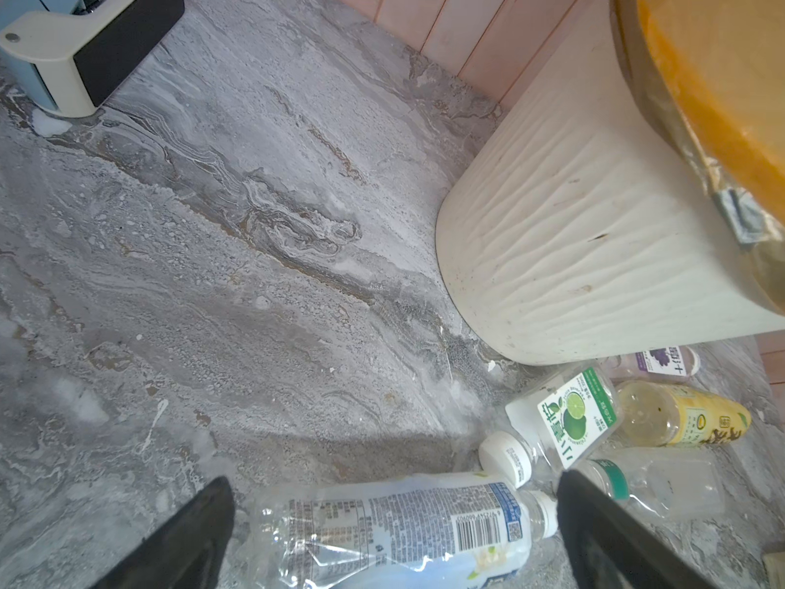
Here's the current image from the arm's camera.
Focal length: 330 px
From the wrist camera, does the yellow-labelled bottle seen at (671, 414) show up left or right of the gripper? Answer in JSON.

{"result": "right"}

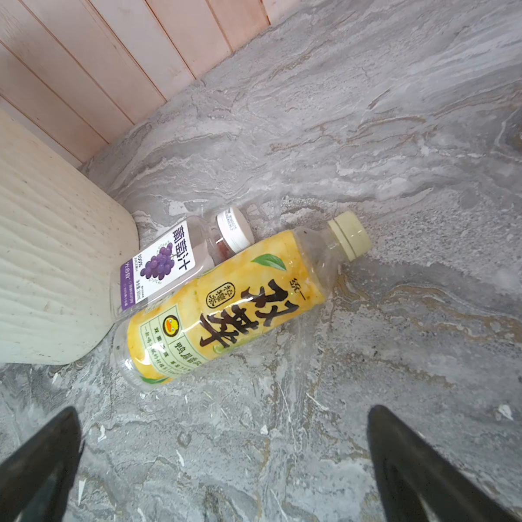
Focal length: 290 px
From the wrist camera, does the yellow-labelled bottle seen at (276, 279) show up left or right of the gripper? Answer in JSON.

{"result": "right"}

